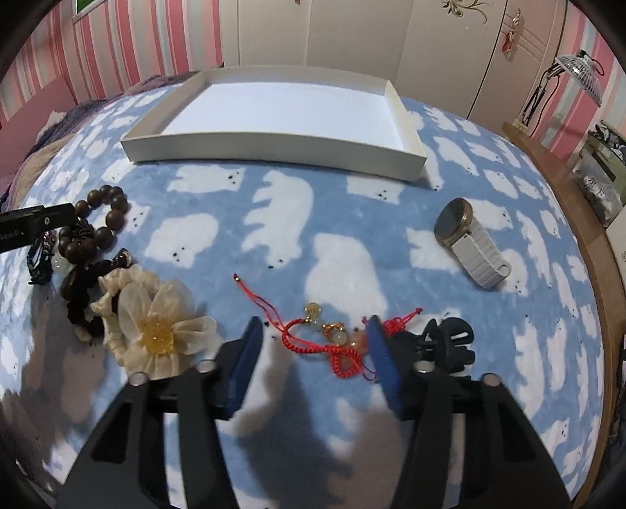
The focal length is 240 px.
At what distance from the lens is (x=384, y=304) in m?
0.155

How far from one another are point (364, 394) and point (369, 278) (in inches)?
3.11

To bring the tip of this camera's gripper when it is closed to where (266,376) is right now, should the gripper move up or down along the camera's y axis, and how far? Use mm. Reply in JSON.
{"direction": "down", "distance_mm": 33}

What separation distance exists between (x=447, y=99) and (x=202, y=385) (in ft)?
4.218

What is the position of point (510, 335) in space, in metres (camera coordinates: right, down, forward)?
(0.167, 0.066, 0.145)

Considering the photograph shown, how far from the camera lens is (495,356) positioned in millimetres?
137

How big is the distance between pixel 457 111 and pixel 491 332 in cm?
118.9

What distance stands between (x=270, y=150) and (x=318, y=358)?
0.178 meters

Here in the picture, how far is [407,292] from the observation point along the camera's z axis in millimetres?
161

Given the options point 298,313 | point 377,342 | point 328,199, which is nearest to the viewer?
point 377,342

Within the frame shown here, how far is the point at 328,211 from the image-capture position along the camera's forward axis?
19.2cm

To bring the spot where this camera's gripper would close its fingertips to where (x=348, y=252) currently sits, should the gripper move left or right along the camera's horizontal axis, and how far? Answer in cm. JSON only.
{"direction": "right", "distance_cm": 2.4}

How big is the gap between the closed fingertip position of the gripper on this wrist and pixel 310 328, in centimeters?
1.6

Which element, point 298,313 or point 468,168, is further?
point 468,168

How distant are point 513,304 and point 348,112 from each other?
1.003 feet

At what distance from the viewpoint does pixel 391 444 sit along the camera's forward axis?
0.353 feet

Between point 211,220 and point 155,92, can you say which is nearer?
point 211,220

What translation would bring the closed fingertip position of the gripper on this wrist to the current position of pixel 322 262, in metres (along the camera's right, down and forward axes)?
(0.005, -0.033, 0.039)

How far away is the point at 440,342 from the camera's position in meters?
0.108

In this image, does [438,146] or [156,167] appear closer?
[156,167]

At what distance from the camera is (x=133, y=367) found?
9.6cm

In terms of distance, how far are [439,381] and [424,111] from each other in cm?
42.1

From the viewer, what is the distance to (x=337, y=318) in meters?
0.148

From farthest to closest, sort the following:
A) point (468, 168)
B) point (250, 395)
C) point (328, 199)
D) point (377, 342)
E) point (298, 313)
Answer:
1. point (468, 168)
2. point (328, 199)
3. point (298, 313)
4. point (250, 395)
5. point (377, 342)

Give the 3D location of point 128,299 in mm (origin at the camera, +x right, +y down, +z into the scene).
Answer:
(-104, 24, 105)

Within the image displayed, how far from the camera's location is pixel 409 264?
0.173 meters

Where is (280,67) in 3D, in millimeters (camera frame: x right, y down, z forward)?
(-55, -318, 307)
